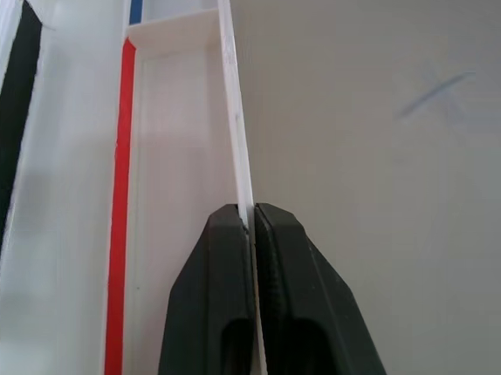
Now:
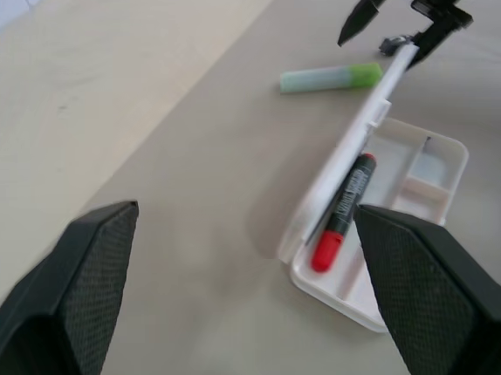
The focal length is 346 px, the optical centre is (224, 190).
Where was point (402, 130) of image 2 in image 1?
out of view
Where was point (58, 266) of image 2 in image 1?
on the gripper
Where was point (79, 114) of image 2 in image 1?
out of view
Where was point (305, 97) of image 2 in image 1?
out of view
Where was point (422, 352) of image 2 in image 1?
on the gripper
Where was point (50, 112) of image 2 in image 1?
out of view
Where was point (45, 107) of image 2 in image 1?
out of view
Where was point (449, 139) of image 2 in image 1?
out of view
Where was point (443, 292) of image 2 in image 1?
on the gripper
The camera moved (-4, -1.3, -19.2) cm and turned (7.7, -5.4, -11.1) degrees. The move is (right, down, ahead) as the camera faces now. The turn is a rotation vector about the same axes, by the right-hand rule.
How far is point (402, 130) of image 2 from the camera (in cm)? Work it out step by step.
In image 1: out of view, so can't triangulate
Depth ≈ 33.3 cm
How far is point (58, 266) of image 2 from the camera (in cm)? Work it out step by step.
In image 1: it moves with the camera, so can't triangulate
Depth ≈ 6.4 cm
